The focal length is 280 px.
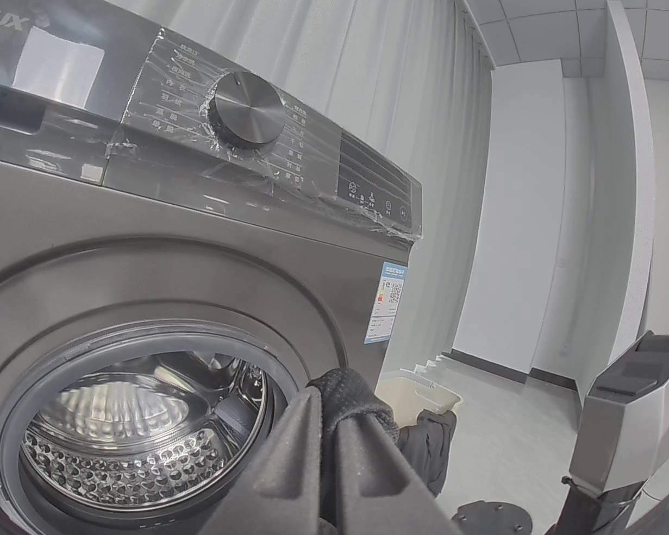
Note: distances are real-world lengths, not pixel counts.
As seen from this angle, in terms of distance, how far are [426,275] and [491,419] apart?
936mm

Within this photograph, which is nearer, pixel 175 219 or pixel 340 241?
pixel 175 219

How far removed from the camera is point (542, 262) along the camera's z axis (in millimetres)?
2025

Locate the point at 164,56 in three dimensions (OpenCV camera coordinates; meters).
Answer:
(-0.115, -0.141, 0.140)

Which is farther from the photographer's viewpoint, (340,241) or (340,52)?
(340,52)

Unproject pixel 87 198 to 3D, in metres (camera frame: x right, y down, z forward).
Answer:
(-0.150, -0.039, 0.132)

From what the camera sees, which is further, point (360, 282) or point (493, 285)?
point (493, 285)

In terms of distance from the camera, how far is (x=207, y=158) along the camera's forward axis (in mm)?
176

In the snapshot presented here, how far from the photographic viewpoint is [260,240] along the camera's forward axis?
0.227 m

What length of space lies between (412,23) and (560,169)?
177.3cm

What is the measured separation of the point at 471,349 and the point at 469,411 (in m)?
0.939

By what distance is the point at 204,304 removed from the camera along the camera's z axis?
0.216 metres

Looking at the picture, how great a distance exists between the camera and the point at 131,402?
434 millimetres

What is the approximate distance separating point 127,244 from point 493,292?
2.573 meters

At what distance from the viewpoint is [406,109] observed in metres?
1.238

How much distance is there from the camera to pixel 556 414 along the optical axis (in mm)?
1474

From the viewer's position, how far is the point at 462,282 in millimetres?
2237

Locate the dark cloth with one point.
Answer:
[343, 396]
